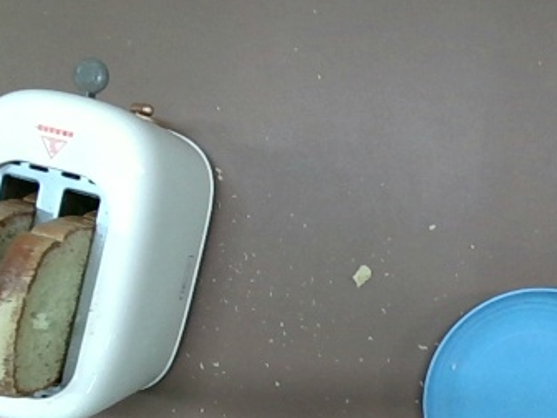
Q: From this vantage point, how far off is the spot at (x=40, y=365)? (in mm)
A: About 404 millimetres.
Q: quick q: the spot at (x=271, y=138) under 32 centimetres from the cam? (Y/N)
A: N.
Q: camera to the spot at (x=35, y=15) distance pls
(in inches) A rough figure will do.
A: About 24 inches.
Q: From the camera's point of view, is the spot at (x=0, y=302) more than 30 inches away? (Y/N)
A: N.
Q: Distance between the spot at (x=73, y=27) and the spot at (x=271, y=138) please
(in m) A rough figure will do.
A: About 0.20 metres.
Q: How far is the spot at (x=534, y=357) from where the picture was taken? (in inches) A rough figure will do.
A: About 21 inches.
